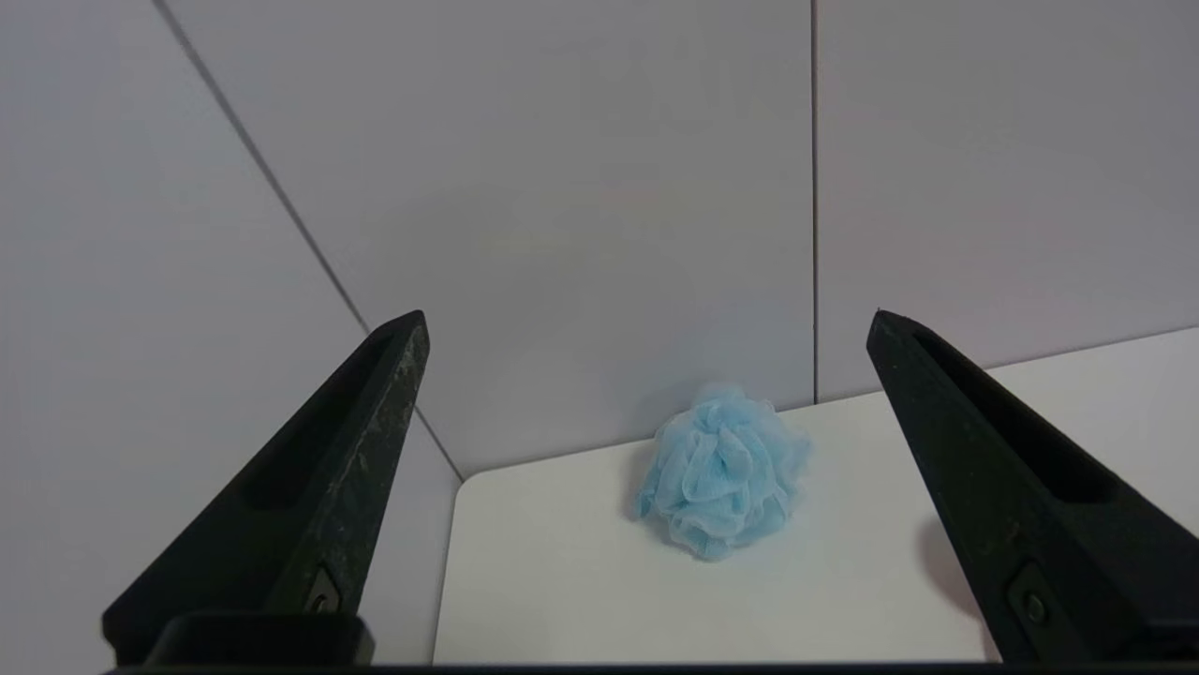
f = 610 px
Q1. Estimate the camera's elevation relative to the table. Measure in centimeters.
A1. approx. 51.5 centimetres

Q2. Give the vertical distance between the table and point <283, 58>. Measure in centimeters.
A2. approx. 44.9 centimetres

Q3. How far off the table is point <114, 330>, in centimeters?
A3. approx. 37.4 centimetres

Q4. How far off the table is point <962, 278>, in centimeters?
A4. approx. 12.7 centimetres

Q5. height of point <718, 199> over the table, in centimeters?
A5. approx. 26.8 centimetres

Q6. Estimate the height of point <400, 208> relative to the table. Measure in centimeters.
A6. approx. 32.8 centimetres

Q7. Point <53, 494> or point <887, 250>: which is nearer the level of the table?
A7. point <887, 250>

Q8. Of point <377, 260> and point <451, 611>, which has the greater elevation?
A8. point <377, 260>

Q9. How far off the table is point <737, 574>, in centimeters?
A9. approx. 0.0 centimetres

